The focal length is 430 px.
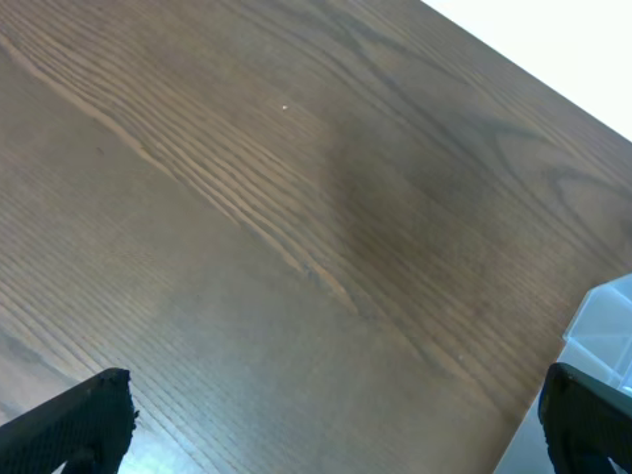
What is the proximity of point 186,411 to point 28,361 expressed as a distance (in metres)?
0.139

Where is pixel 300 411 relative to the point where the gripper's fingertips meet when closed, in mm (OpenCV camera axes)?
(-15, 117, 274)

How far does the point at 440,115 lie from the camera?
1.519ft

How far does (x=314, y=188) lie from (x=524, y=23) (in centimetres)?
29.9

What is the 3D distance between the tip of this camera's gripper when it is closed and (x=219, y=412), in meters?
0.303

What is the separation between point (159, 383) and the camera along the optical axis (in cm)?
36.5

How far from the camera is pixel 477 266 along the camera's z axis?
1.376ft

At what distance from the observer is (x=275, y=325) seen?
387mm

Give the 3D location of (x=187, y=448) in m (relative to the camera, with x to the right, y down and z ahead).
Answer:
(-0.106, 0.175, 0.354)

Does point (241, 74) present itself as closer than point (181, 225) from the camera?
No

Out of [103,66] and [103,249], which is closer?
[103,249]

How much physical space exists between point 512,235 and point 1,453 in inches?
17.52

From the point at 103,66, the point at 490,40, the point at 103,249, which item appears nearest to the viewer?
the point at 103,249

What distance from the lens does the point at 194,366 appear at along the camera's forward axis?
1.218ft

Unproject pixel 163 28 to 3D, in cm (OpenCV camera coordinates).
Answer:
(-16.3, -22.4, 46.1)

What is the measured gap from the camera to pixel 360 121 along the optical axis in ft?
1.482

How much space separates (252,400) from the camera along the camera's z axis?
0.368m

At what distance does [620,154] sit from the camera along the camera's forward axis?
472 mm

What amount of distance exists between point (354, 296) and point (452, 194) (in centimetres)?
15.0

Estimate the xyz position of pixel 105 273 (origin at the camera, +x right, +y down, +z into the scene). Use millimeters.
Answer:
(-188, 32, 386)

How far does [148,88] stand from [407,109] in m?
0.272

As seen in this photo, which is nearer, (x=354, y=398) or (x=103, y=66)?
(x=354, y=398)

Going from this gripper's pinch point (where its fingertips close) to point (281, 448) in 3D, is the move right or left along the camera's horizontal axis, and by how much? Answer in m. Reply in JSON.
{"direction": "left", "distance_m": 0.031}

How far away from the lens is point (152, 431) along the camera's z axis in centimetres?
35.5

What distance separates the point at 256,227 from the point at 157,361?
146 mm

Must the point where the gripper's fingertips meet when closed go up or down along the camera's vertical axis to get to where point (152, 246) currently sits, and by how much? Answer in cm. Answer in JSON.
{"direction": "up", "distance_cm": 2.5}

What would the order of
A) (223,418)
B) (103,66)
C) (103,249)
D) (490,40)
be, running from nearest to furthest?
(223,418)
(103,249)
(103,66)
(490,40)
